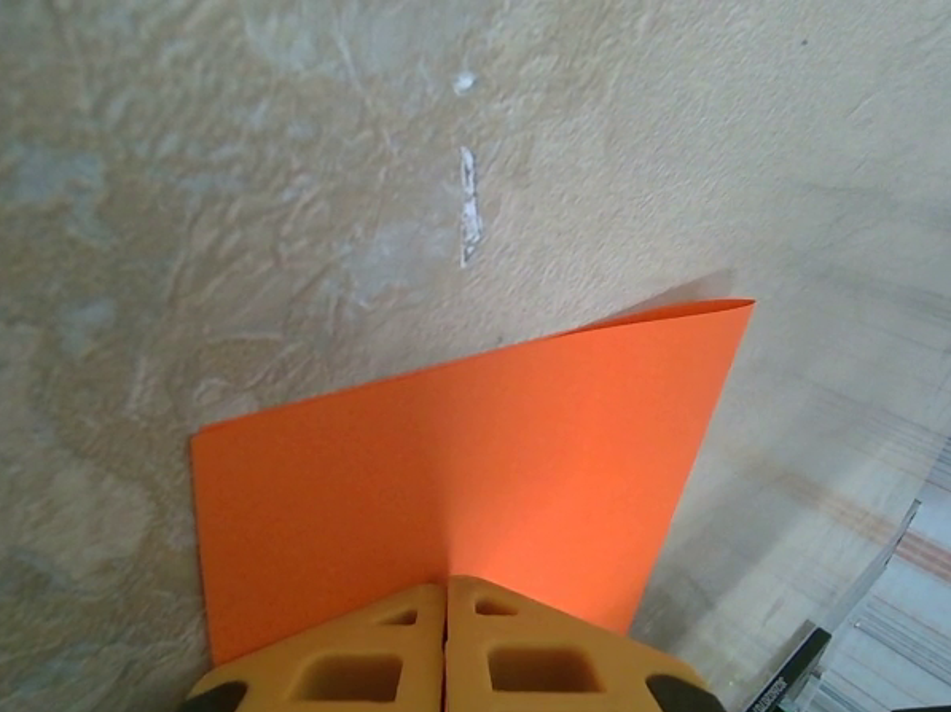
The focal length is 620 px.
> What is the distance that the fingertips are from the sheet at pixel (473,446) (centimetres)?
approximately 2.8 cm
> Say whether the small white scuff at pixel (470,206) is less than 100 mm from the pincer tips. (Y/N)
Y
